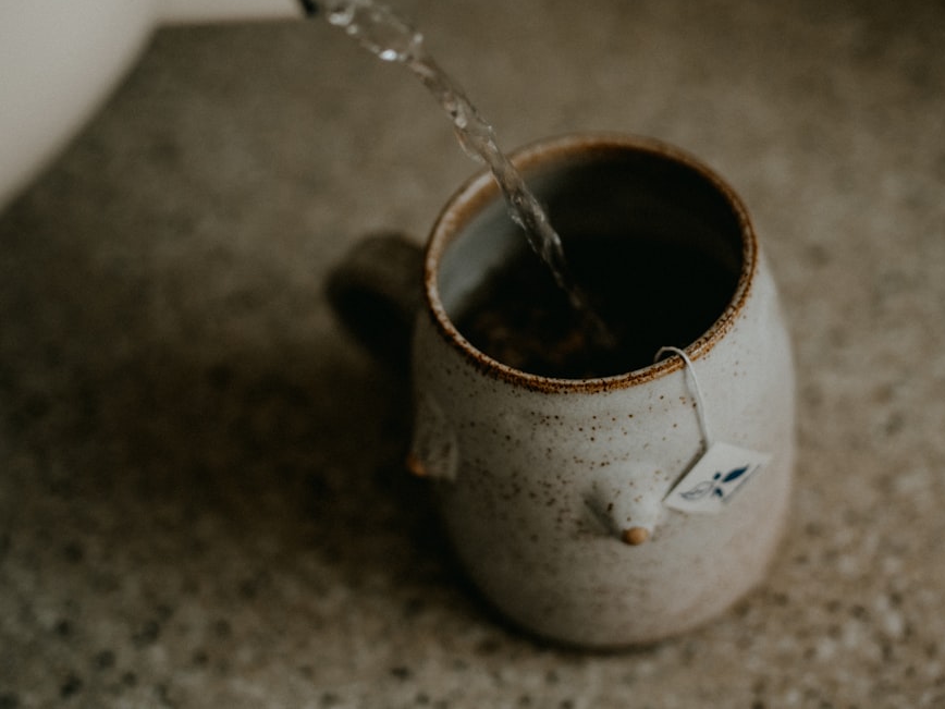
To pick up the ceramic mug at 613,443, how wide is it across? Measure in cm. 9.4 centimeters
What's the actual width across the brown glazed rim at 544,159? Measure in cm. 8.0 centimeters
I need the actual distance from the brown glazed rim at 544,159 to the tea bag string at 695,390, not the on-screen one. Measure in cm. 8.1 centimeters
